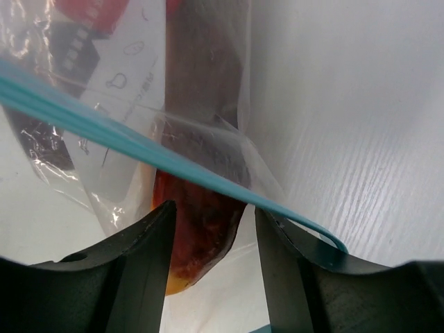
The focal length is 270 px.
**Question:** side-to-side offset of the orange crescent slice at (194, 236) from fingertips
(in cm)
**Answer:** Something like 1.2cm left.

